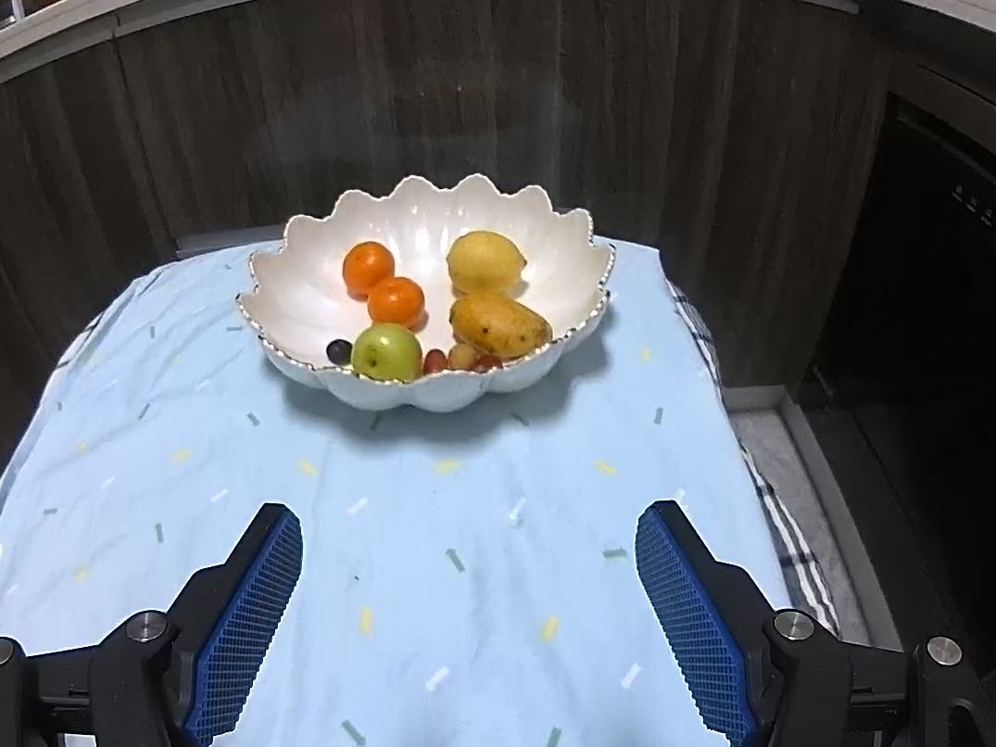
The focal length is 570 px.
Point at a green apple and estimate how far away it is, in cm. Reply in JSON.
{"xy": [384, 352], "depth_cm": 37.6}
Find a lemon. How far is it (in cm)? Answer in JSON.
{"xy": [483, 260], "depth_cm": 45.0}
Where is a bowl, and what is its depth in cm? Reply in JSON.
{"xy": [297, 307], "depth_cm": 46.1}
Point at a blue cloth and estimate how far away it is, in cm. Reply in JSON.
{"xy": [472, 729], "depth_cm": 22.6}
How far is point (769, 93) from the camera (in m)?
0.59
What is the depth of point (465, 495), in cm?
33.7
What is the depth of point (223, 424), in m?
0.39
